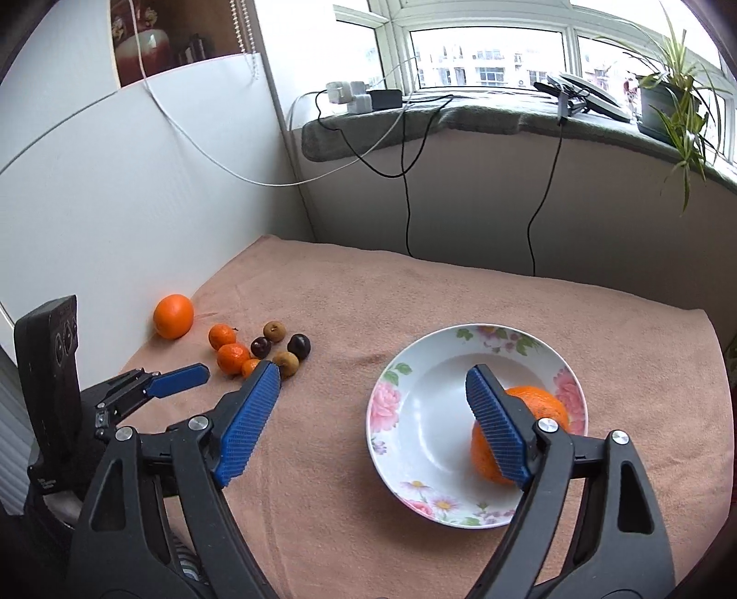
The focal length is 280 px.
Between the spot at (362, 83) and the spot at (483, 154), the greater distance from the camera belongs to the spot at (362, 83).
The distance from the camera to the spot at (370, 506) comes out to 0.17 m.
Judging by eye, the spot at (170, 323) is 0.34 m from the camera.
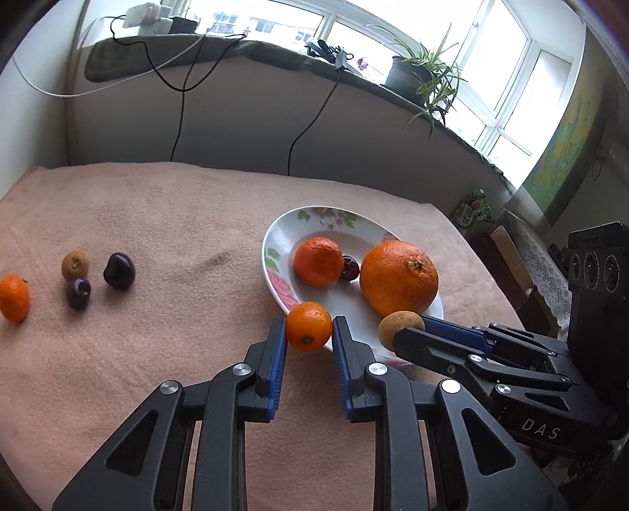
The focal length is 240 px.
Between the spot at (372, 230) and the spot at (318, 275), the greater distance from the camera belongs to the spot at (372, 230).
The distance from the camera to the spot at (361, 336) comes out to 0.18 m.
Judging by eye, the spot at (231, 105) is 0.34 m from the camera.
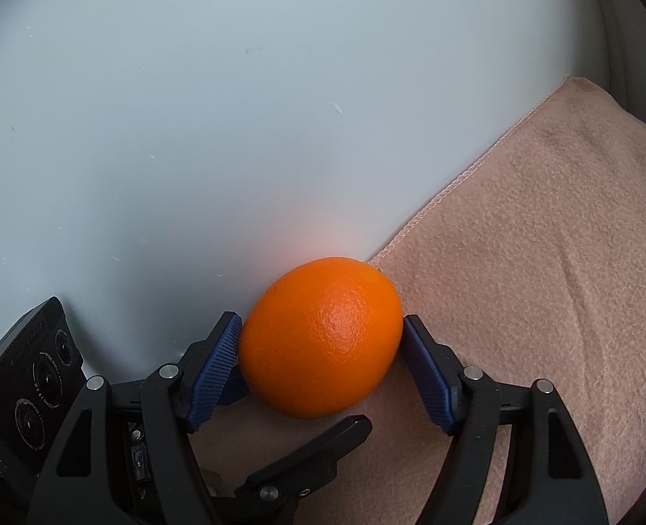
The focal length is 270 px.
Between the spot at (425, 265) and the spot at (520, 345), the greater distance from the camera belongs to the spot at (425, 265).
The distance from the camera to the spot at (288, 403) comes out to 0.08 m.
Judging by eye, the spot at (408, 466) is 0.07 m from the camera.
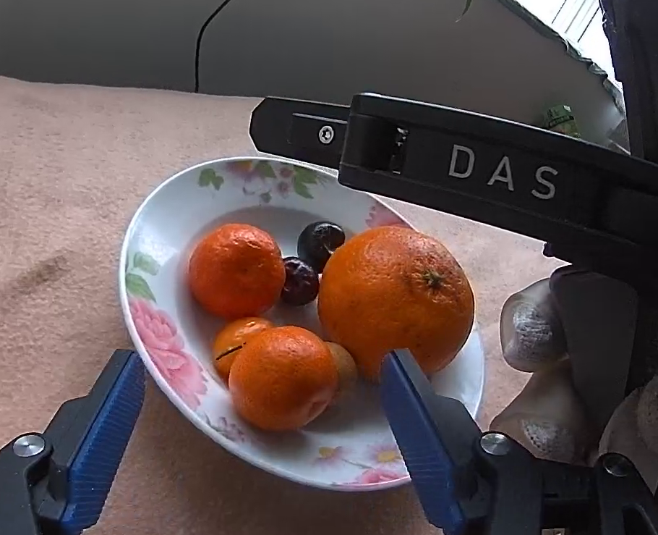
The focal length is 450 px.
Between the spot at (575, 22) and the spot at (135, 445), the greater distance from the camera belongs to the spot at (575, 22).
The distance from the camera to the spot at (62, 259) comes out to 0.17 m.
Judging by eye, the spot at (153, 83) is 0.42 m from the camera.
